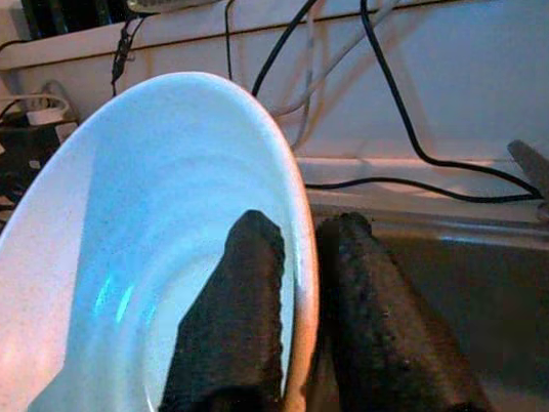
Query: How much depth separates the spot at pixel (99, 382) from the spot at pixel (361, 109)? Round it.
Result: 0.31 metres
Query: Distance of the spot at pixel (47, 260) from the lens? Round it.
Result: 0.18 metres
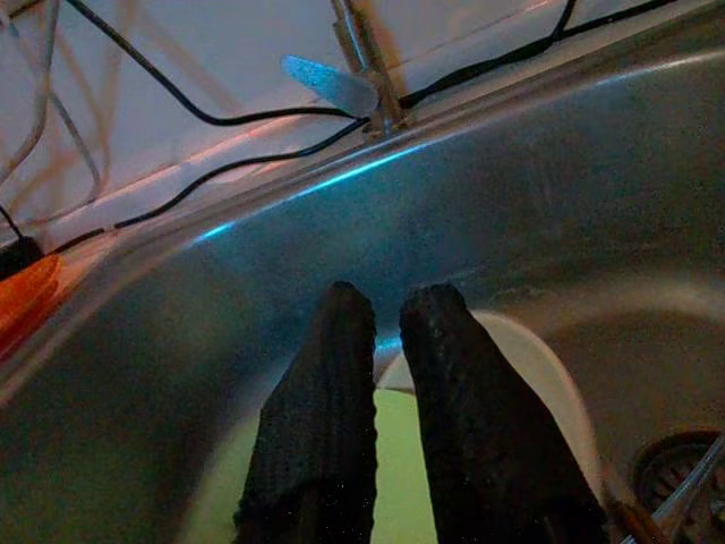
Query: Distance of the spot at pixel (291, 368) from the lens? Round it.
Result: 0.07 metres
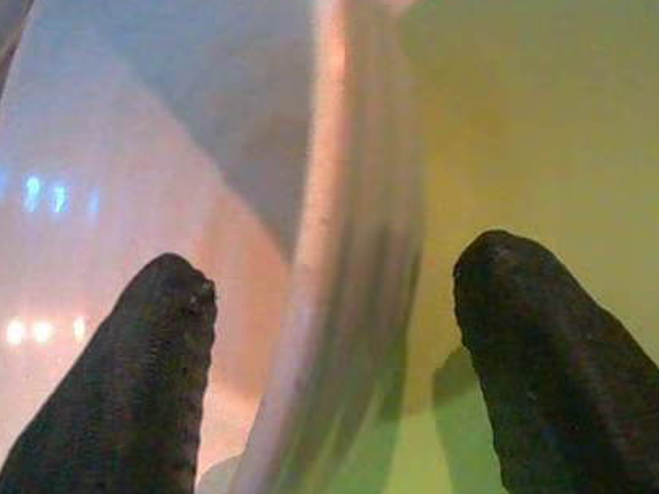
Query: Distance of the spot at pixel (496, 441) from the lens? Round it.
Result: 0.09 metres
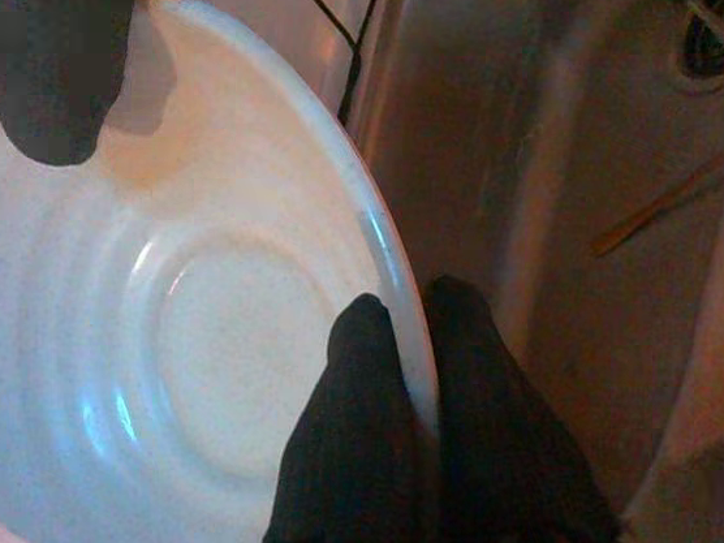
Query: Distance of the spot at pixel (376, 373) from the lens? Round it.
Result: 0.07 metres
